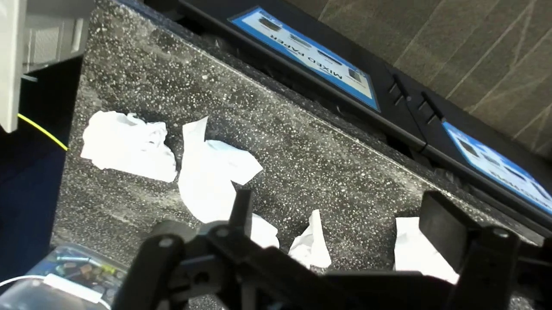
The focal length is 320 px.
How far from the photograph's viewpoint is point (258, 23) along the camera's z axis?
0.587 metres

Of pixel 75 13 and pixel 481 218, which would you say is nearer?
pixel 481 218

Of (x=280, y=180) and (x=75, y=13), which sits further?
(x=75, y=13)

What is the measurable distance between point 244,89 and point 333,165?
0.132 metres

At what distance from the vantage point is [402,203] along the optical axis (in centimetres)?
37.9

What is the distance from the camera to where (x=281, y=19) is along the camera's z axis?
72.4 centimetres

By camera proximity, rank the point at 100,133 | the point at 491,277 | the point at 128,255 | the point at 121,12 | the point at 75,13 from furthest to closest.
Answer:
the point at 75,13, the point at 128,255, the point at 100,133, the point at 121,12, the point at 491,277

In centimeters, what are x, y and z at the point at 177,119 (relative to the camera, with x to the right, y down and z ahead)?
(-11.6, -4.3, 36.8)

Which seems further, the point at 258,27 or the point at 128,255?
the point at 258,27

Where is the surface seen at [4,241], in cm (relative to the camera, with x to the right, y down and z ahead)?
(-50.4, 15.7, 58.6)

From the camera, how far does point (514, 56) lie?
1002 mm

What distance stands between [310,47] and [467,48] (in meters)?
0.675

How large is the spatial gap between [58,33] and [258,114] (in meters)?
0.717

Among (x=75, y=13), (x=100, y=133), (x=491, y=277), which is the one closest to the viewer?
(x=491, y=277)

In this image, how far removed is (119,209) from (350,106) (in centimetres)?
38.5

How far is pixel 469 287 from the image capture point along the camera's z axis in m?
0.078

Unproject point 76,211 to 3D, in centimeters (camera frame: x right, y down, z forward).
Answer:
(-30.1, 8.2, 47.5)

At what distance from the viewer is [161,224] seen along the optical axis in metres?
0.458

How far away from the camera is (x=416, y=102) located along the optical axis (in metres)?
0.734

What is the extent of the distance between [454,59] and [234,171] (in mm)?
991

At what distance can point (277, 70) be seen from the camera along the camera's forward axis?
511mm

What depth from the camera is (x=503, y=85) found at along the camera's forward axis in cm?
105.0

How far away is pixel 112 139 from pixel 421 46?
3.341 feet
